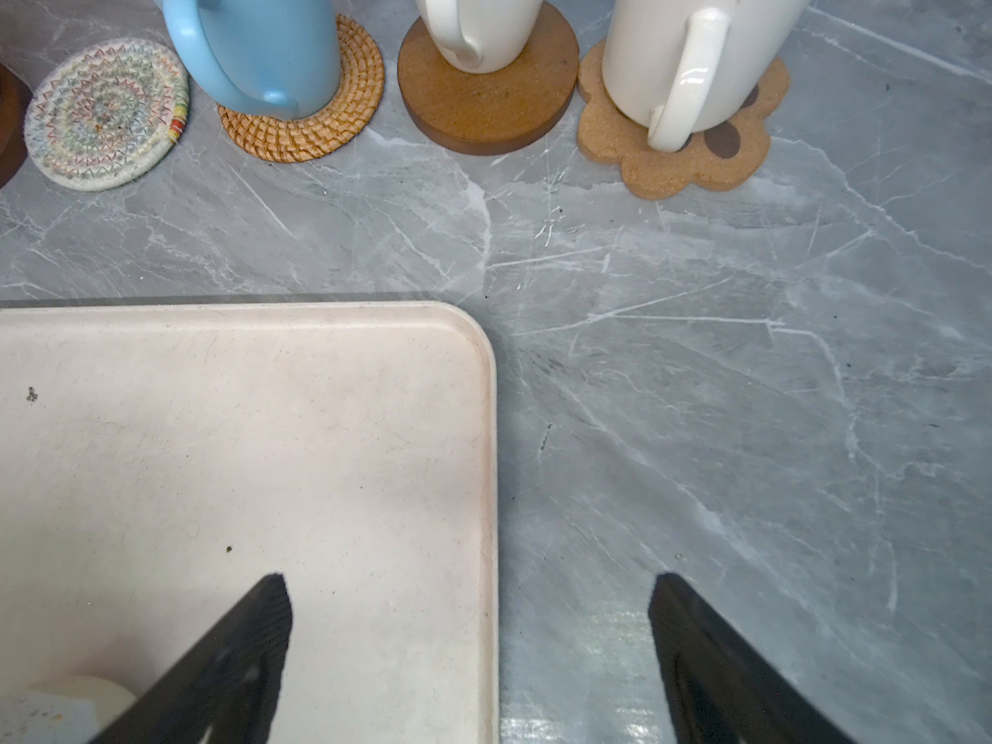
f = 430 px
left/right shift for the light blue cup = 0.10 metres left.
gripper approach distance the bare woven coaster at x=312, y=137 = 0.22 metres.
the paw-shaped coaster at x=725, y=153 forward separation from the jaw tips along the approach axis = 0.20 metres.
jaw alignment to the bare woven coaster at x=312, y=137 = 0.10 metres left, then 0.08 metres up.
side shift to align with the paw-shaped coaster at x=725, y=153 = 0.14 metres right.
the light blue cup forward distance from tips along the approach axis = 0.18 metres.
